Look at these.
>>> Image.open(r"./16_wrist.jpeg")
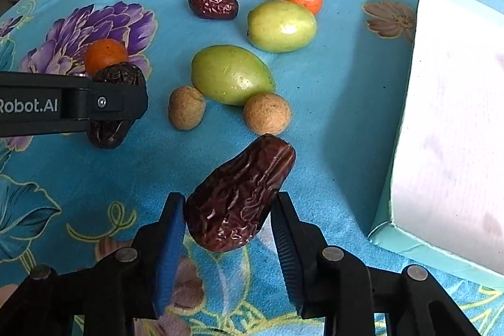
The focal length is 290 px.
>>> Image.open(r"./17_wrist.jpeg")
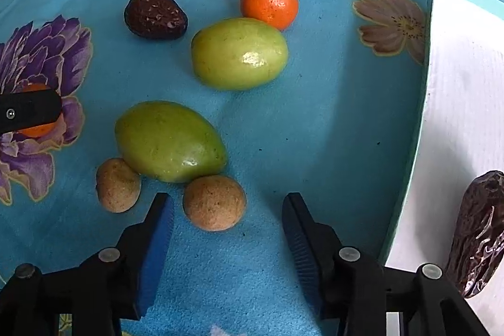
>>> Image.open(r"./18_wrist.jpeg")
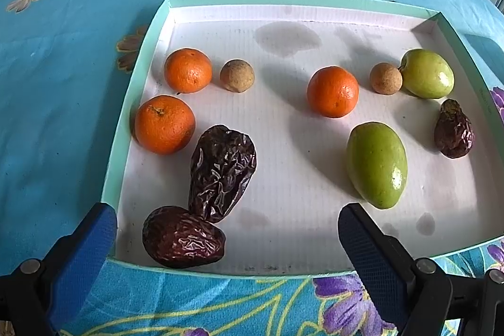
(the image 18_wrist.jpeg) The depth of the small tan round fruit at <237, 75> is 199 mm.
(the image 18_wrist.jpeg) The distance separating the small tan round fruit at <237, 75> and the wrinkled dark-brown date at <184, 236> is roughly 115 mm.
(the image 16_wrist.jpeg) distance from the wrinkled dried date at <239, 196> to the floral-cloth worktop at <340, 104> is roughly 101 mm
